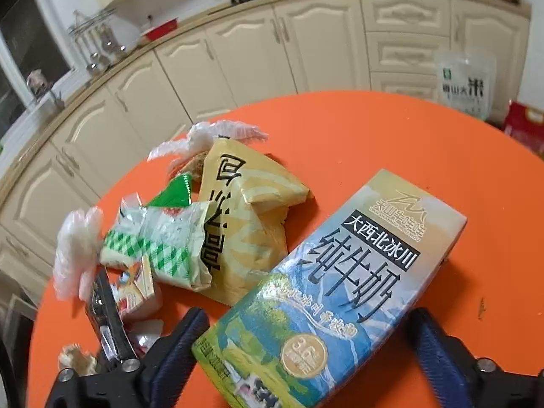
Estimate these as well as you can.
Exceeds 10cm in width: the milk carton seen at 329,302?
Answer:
No.
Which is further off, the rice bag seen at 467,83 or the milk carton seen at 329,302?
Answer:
The rice bag.
